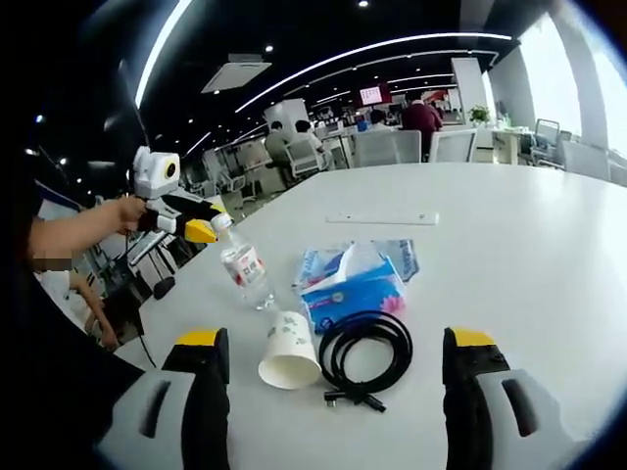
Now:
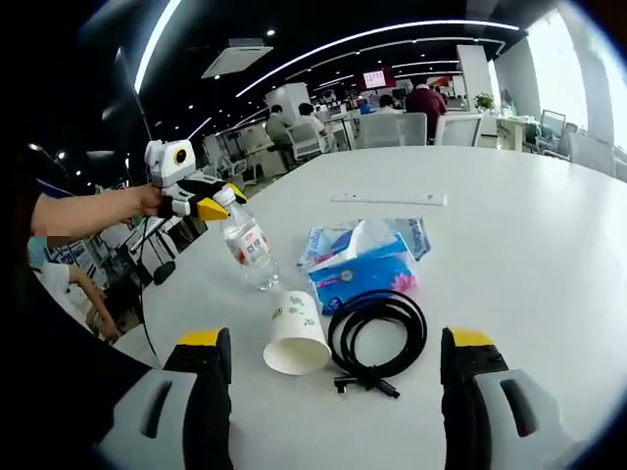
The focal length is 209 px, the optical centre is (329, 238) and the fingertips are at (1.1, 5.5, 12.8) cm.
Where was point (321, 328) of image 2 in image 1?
[312, 347]
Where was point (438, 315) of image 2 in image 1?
[426, 332]
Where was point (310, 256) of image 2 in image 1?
[304, 277]
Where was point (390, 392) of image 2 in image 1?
[377, 406]
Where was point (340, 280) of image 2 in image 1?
[331, 301]
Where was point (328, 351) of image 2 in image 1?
[318, 367]
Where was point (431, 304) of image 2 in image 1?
[418, 323]
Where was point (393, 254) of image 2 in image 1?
[381, 276]
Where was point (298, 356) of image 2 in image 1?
[291, 372]
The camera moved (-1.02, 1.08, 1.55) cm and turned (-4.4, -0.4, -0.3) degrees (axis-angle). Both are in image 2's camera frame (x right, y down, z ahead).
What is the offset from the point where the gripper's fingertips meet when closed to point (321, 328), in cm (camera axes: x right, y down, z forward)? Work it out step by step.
Same point in image 1: (312, 347)
Lens distortion: small
With the camera's turn undone = (312, 347) rotated by (4.4, 0.4, 0.3) degrees = (314, 327)
Shift in x = 314 − 321 = -7 px, too small to triangulate
Depth by eye ≈ 21.7 cm
Right of the camera ≈ -0.9 cm
Down from the camera ≈ 10.0 cm
From the fingertips = (right, down, depth) − fingertips = (-0.9, 10.0, 21.7) − (1.1, 5.5, 12.8) = (-2.0, 4.5, 8.9) cm
Is that point where the fingertips would close? no
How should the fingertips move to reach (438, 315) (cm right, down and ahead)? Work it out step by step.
Same point in image 1: (426, 332)
Lens distortion: too large to triangulate
Depth by eye ≈ 21.9 cm
Right of the camera ≈ 13.4 cm
Down from the camera ≈ 9.5 cm
From the fingertips = (right, down, depth) − fingertips = (13.4, 9.5, 21.9) − (1.1, 5.5, 12.8) = (12.3, 4.0, 9.1) cm
Is that point where the fingertips would close? no
